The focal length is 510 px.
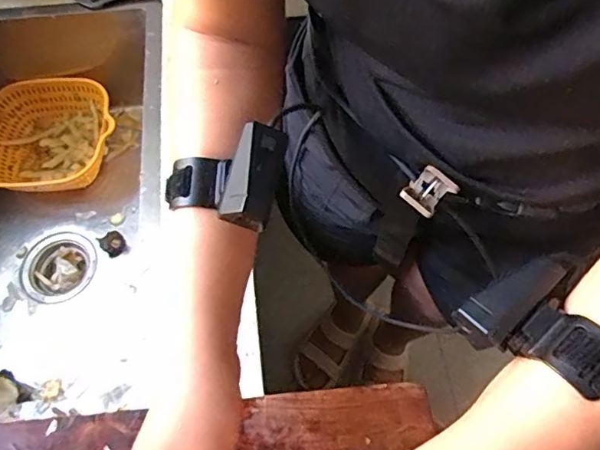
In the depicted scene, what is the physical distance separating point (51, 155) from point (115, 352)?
35.1 centimetres

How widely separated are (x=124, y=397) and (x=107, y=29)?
0.589 metres

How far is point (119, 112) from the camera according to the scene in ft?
2.867

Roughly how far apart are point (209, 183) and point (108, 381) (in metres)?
0.457

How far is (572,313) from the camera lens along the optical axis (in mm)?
319

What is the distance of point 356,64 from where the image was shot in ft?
1.097

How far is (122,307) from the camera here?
75.7cm

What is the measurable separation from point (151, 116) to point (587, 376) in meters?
0.539

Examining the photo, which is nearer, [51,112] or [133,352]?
[133,352]

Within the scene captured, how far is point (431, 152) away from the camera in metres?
0.347

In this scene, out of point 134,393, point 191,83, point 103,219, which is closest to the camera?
point 191,83

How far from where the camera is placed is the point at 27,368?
0.704 metres

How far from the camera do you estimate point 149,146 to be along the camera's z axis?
2.026 ft

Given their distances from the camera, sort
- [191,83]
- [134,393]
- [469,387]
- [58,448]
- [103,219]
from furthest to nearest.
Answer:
1. [469,387]
2. [103,219]
3. [134,393]
4. [58,448]
5. [191,83]

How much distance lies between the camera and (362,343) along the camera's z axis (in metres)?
1.253

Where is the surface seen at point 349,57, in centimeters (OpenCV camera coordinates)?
(3.3, -11.5, 33.7)

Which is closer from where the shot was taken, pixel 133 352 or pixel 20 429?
pixel 20 429

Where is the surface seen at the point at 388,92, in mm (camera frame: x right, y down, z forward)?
(59, -89, 334)

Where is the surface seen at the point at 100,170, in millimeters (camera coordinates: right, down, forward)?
(-329, -93, 834)

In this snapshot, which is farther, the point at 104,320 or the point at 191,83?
the point at 104,320

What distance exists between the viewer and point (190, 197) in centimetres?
35.1

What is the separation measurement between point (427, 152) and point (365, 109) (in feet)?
0.180

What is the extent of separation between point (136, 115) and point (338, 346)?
709 millimetres
